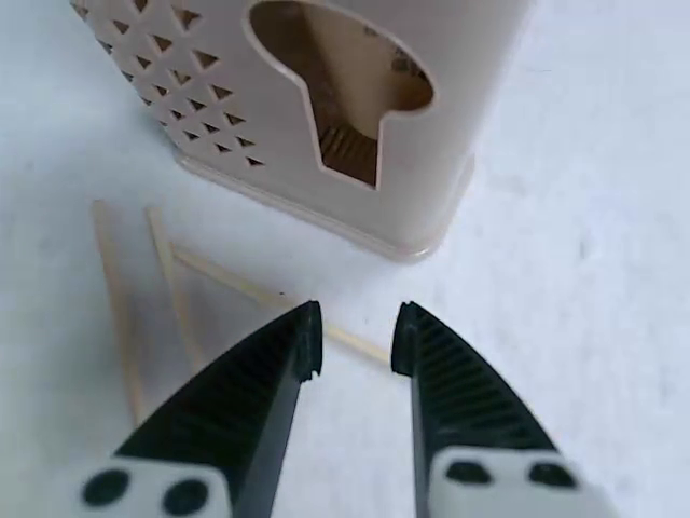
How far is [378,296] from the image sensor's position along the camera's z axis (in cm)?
21.8

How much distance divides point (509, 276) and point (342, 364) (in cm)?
8.4

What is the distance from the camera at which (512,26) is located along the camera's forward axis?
0.348 ft

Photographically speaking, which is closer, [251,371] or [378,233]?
[251,371]

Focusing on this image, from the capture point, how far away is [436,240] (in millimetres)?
222

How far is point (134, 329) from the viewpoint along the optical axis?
219 mm

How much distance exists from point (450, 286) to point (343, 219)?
0.186 feet

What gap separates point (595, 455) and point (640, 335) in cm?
5.4

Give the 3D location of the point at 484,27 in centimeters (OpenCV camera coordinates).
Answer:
(2.6, -4.7, 9.9)

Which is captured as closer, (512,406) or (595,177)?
(512,406)

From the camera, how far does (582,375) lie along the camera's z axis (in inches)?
8.01

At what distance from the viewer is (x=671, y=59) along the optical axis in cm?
25.1

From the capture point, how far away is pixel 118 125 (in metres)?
0.257

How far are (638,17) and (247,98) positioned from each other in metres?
0.227

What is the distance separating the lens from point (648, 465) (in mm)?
191

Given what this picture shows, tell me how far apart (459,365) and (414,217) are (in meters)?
0.087

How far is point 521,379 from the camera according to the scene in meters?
0.204

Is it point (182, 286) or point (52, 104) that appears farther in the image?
point (52, 104)

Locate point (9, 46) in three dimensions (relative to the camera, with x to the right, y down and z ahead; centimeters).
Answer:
(-20.2, -12.4, 28.0)

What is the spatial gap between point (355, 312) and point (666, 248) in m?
0.142

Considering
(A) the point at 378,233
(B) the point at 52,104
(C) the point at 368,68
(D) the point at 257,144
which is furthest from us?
(B) the point at 52,104

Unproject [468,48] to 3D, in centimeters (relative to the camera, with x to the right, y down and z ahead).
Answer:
(2.3, -4.4, 10.2)

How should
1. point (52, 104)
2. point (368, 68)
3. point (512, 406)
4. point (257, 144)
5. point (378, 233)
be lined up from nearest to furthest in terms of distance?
point (512, 406), point (368, 68), point (257, 144), point (378, 233), point (52, 104)
